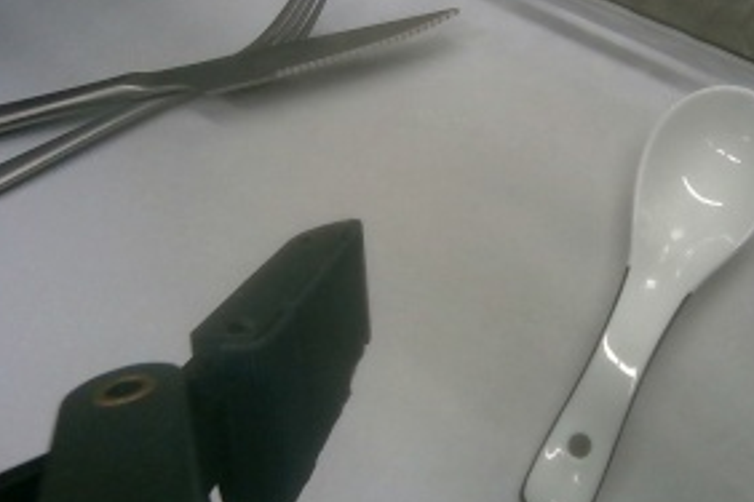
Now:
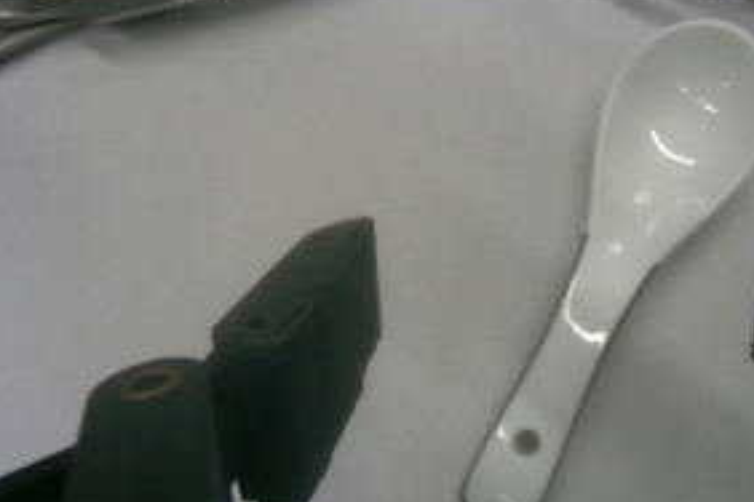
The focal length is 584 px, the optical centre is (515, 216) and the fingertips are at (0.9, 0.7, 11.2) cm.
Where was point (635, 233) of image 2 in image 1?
[671, 266]
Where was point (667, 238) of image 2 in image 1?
[699, 270]
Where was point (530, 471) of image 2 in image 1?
[583, 471]
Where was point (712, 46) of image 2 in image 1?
[733, 108]
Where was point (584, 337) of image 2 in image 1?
[627, 356]
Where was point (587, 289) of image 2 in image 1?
[630, 314]
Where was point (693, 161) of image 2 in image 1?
[721, 204]
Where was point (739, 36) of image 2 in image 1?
out of view
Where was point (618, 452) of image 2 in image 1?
[659, 458]
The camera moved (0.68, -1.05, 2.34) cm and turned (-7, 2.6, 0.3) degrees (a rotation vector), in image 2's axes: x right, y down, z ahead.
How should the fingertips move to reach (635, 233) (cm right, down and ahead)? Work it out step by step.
Match in image 1: (671, 266)
Lens distortion: small
Corrected for the turn = (671, 266) rotated by (7, -2.6, -0.3) degrees = (643, 194)
Shift in y = 194 − 233 = -39 px
Pixels from centre = 194 − 216 = -22 px
Depth = (focal length × move down − pixels from centre × move ahead) ÷ shift = (584 × (-1.05) − (-22) × 2.34) ÷ (-39) = (-613.2 − (-51.48)) ÷ (-39) = -561.72 ÷ (-39) = 14.4 cm
Right of the camera = (x − centre x) × depth ÷ focal length = (635 − 515) × 14.4 ÷ 584 = 3.0 cm
Down from the camera = (y − centre y) × depth ÷ focal length = (233 − 216) × 14.4 ÷ 584 = 0.4 cm
From the fingertips = (right, down, depth) − fingertips = (3.0, 0.4, 14.4) − (0.9, 0.7, 11.2) = (2.1, -0.3, 3.2) cm
Between the fingers? no
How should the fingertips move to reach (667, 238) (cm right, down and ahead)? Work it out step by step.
Match in image 1: (699, 270)
Lens distortion: small
Corrected for the turn = (699, 270) rotated by (7, -2.6, -0.3) degrees = (670, 197)
Shift in y = 197 − 238 = -41 px
Pixels from centre = 197 − 216 = -19 px
Depth = (focal length × move down − pixels from centre × move ahead) ÷ shift = (584 × (-1.05) − (-19) × 2.34) ÷ (-41) = (-613.2 − (-44.46)) ÷ (-41) = -568.74 ÷ (-41) = 13.9 cm
Right of the camera = (x − centre x) × depth ÷ focal length = (667 − 515) × 13.9 ÷ 584 = 3.6 cm
Down from the camera = (y − centre y) × depth ÷ focal length = (238 − 216) × 13.9 ÷ 584 = 0.5 cm
From the fingertips = (right, down, depth) − fingertips = (3.6, 0.5, 13.9) − (0.9, 0.7, 11.2) = (2.7, -0.2, 2.7) cm
Between the fingers? no
